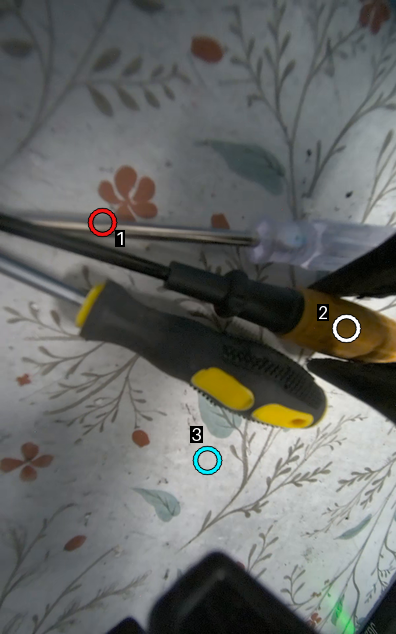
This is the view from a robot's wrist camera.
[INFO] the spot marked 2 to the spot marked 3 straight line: 76 millimetres
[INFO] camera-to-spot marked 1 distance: 68 millimetres
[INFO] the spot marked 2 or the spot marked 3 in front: the spot marked 2
